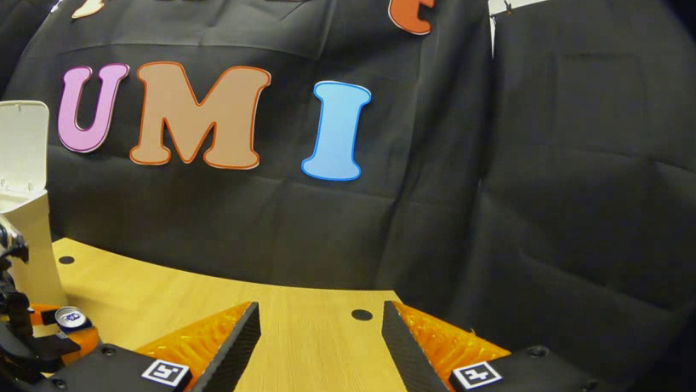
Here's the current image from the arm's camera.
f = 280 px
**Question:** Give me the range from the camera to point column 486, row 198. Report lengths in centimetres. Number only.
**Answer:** 83.1

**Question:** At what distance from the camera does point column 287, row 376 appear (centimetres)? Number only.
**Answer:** 37.5

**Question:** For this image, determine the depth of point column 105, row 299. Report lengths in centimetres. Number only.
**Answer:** 39.9

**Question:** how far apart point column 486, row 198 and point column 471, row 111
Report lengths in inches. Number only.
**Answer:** 12.6

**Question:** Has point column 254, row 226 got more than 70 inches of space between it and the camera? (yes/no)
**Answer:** no

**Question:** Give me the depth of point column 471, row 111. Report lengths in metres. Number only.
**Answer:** 0.809

